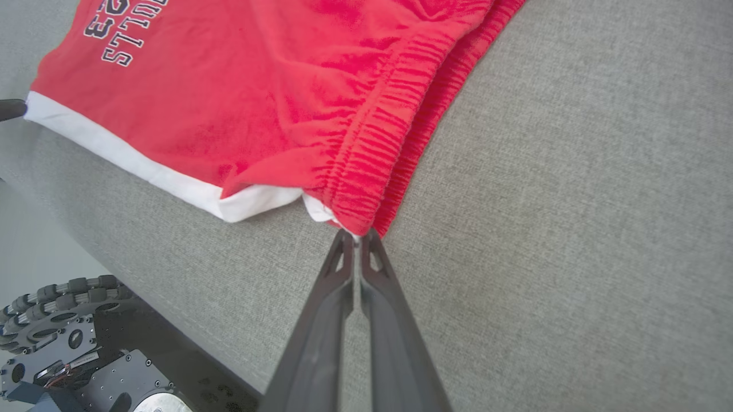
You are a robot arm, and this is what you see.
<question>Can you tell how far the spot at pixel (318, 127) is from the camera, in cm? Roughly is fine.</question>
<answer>Close to 11 centimetres.</answer>
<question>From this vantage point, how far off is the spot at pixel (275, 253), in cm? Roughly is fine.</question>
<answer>13 centimetres from the camera.</answer>
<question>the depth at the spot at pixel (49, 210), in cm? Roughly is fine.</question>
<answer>Close to 18 centimetres.</answer>
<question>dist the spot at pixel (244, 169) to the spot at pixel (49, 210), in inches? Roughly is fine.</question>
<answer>I'd say 7 inches.</answer>
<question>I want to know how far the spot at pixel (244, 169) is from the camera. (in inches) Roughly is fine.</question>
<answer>Approximately 5 inches.</answer>
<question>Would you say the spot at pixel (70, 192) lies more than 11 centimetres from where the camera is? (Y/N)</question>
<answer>Y</answer>
